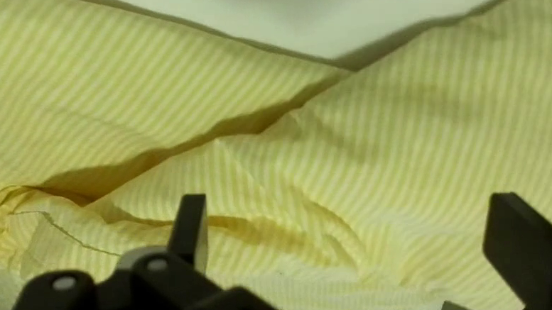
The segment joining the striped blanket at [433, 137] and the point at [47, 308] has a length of 12 inches.
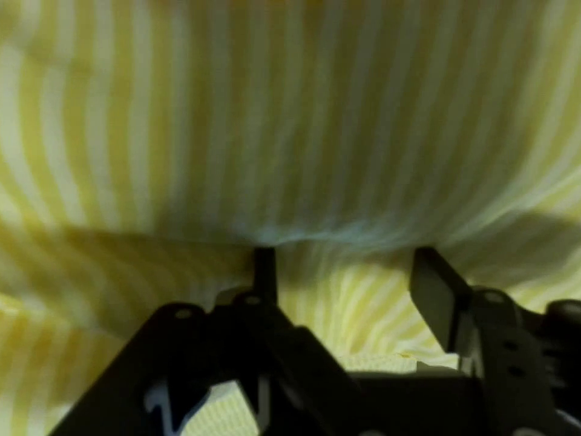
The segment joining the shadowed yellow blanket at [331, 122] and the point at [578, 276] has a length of 5 inches.
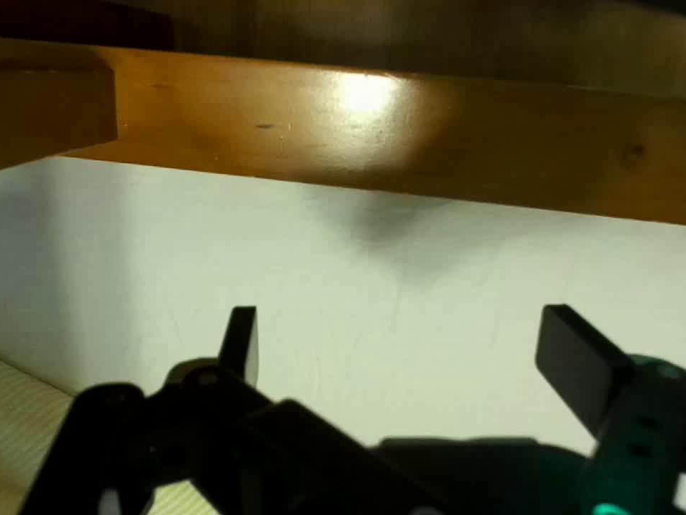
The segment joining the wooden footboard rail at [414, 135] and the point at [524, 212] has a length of 6 inches.
